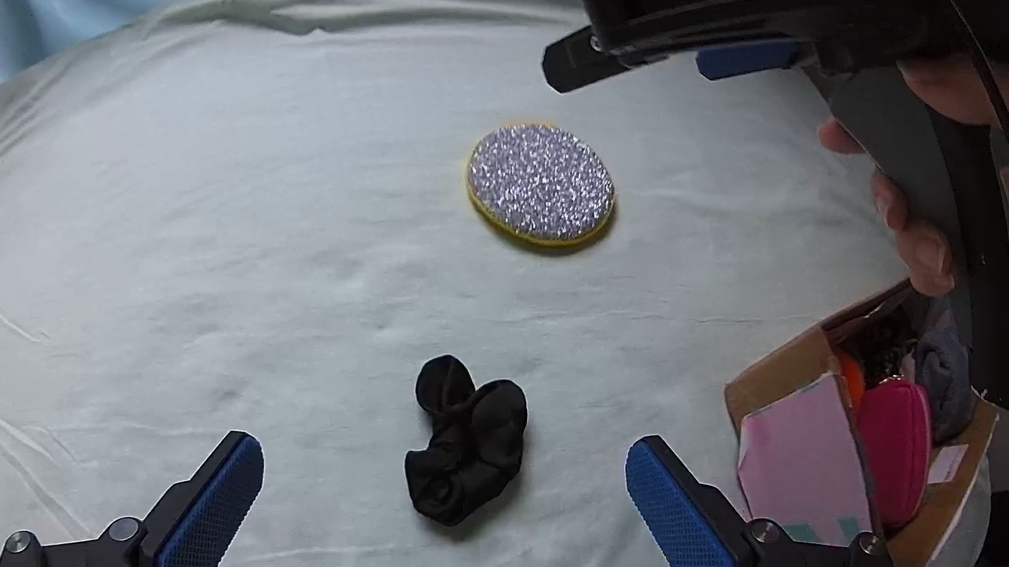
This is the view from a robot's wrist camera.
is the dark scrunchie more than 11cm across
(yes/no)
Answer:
no
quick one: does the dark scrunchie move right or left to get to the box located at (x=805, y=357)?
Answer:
right
